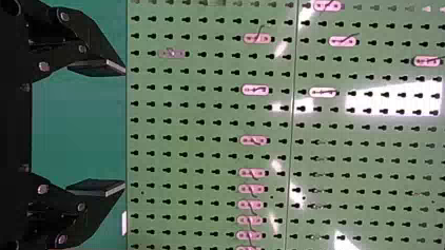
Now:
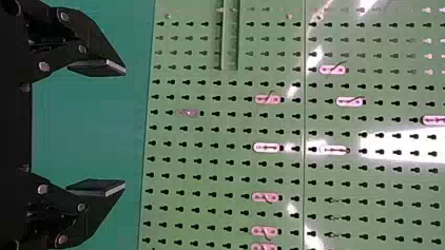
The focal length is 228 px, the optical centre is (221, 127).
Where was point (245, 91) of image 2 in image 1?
[233, 29]
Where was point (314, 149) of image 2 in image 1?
[304, 91]
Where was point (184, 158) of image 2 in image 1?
[169, 102]
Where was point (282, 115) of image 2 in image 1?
[272, 56]
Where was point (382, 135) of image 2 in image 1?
[372, 77]
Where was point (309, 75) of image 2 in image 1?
[302, 12]
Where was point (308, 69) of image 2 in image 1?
[301, 5]
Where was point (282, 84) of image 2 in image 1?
[273, 22]
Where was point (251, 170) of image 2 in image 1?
[239, 113]
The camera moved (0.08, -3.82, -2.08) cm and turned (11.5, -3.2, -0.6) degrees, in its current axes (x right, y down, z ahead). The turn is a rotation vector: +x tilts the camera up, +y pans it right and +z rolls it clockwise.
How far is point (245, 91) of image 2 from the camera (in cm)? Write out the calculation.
Same point in image 1: (233, 29)
Lens distortion: small
Corrected for the turn = (233, 29) rotated by (-11.5, 3.2, 0.6) degrees = (245, 79)
Disparity in y = 79 - 91 = -12 px
Pixels from centre = 79 - 127 = -48 px
Depth = (focal length * move down - pixels from centre * move ahead) / disparity = (228 * (-3.82) - (-48) * (-2.08)) / (-12) = (-870.96 - 99.84) / (-12) = -970.8 / (-12) = 80.9 cm
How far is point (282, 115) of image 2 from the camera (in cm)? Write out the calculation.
Same point in image 1: (272, 56)
Lens distortion: small
Corrected for the turn = (272, 56) rotated by (-11.5, 3.2, 0.6) degrees = (284, 104)
Disparity in y = 104 - 115 = -11 px
Pixels from centre = 104 - 127 = -23 px
Depth = (focal length * move down - pixels from centre * move ahead) / disparity = (228 * (-3.82) - (-23) * (-2.08)) / (-11) = (-870.96 - 47.84) / (-11) = -918.8 / (-11) = 83.5 cm
